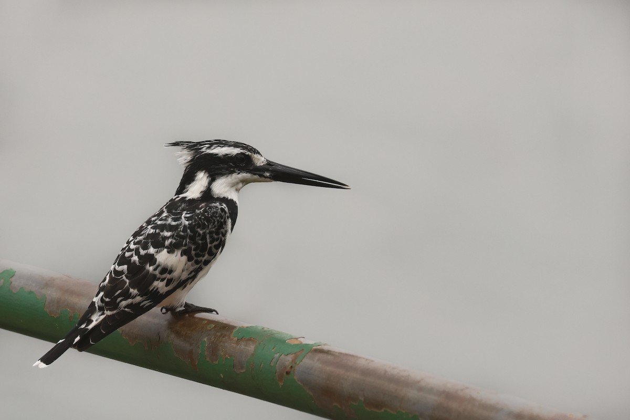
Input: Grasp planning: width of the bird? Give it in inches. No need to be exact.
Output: About 3 inches.
